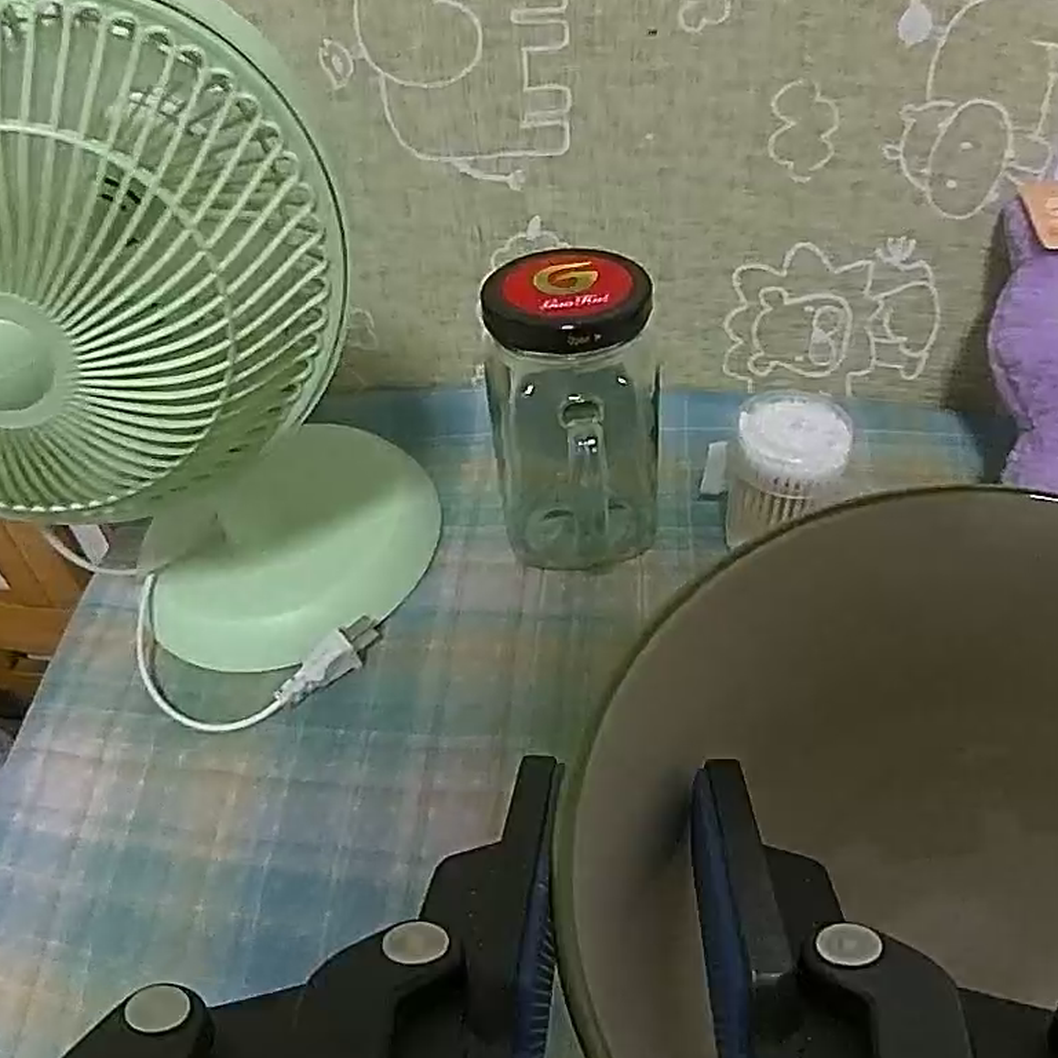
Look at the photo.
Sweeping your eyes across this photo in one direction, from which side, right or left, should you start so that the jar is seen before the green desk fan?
Right
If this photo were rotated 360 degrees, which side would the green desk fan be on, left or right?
Left
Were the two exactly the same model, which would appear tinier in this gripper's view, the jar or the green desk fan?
The jar
